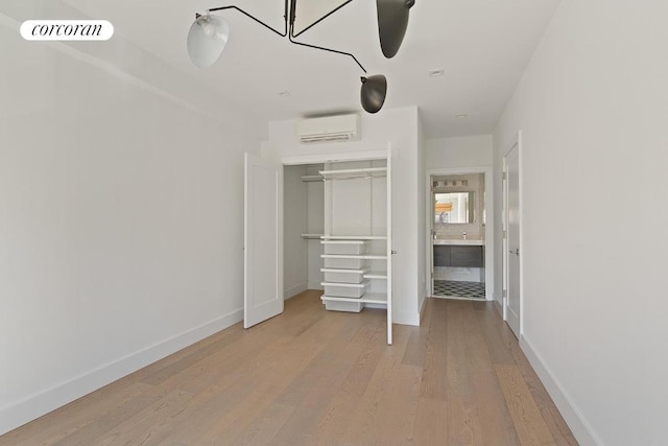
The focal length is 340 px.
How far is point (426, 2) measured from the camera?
220cm

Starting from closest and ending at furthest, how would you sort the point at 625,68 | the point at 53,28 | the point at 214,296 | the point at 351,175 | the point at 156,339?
the point at 625,68 → the point at 53,28 → the point at 156,339 → the point at 214,296 → the point at 351,175

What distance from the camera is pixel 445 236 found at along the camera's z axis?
7.09m

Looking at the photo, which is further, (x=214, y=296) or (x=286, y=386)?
(x=214, y=296)

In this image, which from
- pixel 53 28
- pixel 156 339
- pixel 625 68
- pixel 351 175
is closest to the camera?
pixel 625 68

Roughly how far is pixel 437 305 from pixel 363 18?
4.11 m

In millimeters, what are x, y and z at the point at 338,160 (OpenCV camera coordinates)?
(61, -816, 4461)

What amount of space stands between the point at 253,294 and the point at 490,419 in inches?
109

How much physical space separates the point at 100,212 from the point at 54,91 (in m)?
0.84

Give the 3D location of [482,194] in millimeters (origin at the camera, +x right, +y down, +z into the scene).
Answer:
(3001, -569, 6906)

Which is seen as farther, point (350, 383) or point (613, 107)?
point (350, 383)

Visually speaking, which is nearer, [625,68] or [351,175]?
[625,68]

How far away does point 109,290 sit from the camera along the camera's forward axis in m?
2.59

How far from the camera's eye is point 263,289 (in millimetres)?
4273

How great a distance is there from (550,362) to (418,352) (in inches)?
44.4

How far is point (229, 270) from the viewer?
13.2 feet

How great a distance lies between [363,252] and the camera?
4.75 m

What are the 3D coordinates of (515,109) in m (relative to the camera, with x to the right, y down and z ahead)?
(1.93, -1.21, 3.64)

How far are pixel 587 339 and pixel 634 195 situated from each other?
0.88 meters

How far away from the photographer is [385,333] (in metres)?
3.81

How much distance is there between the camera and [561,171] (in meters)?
2.26

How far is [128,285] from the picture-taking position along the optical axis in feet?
9.02

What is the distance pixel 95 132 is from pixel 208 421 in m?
2.16
